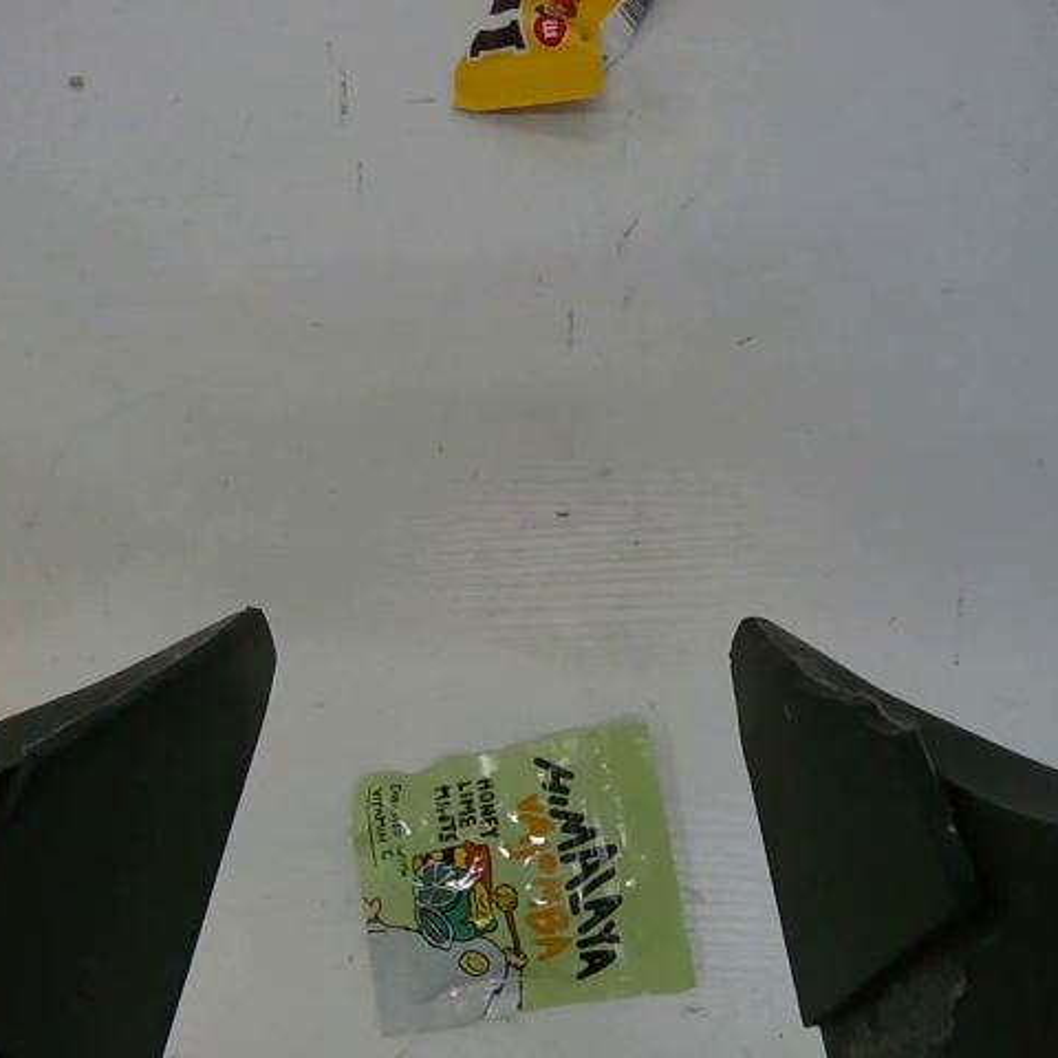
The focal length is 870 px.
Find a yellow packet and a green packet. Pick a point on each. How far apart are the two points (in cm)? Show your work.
Yellow packet: at (538, 54), depth ≈ 30.2 cm
Green packet: at (519, 876), depth ≈ 29.1 cm
Offset in the image plane ≈ 28.5 cm
Depth offset = 30.2 − 29.1 = 1.1 cm
Total distance = √(offset in the image plane² + depth offset²) = √(28.5² + 1.1²) = 28.5 cm
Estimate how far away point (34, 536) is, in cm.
32.6
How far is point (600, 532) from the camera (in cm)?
31.1
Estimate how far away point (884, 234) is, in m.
0.32
